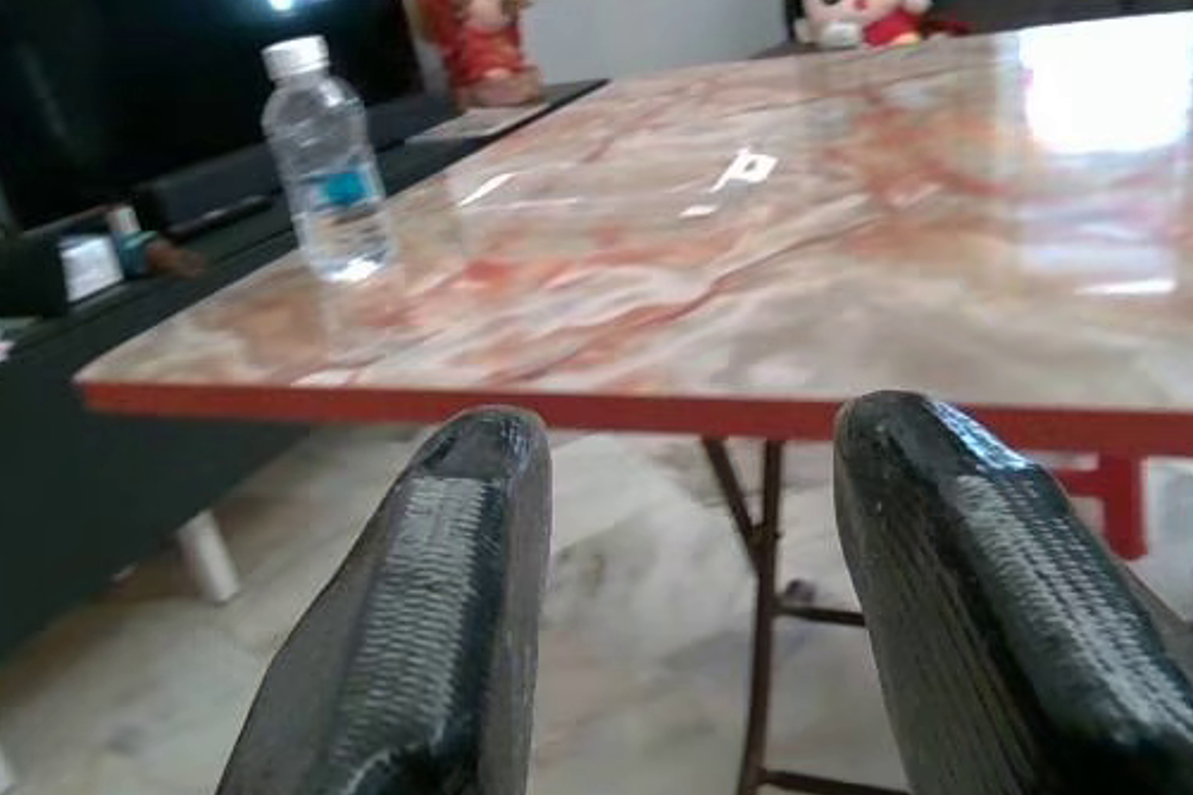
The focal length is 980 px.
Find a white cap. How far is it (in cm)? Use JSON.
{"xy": [294, 55], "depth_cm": 54.7}
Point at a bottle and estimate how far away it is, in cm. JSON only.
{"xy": [315, 115], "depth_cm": 55.4}
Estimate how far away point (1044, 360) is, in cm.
34.3
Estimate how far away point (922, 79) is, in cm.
87.3
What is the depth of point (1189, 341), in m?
0.339
